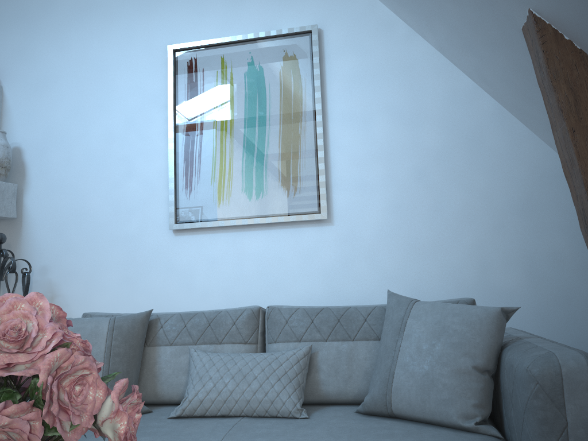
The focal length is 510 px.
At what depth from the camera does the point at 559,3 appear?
5.97 feet

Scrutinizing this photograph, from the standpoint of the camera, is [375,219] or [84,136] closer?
[375,219]

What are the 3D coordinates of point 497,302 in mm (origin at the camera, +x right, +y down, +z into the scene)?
(1080, 434, 2703)

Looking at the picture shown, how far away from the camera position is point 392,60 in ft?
9.79

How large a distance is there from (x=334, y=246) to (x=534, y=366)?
1535 millimetres

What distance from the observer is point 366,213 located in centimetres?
290

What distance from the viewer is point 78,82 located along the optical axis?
3383mm

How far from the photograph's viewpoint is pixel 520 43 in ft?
7.27

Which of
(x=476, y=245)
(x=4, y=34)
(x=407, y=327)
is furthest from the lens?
(x=4, y=34)

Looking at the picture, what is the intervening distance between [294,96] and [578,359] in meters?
2.11

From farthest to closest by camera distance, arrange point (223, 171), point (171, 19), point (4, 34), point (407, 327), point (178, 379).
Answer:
point (4, 34) → point (171, 19) → point (223, 171) → point (178, 379) → point (407, 327)

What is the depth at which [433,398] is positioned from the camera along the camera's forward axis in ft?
5.76

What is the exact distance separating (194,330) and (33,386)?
76.7 inches

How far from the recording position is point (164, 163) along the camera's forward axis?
319cm

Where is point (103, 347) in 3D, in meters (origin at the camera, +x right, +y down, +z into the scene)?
(-0.81, 0.54, 2.15)

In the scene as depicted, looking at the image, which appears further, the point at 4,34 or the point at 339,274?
the point at 4,34

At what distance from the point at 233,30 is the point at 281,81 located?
493 mm

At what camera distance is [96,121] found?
3.32 meters

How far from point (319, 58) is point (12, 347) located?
9.44 feet

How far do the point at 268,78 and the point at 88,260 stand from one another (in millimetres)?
1596

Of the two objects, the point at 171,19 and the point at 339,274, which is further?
the point at 171,19

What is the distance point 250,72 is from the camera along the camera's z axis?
123 inches

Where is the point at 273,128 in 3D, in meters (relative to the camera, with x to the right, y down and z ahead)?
(-0.12, -0.55, 3.04)
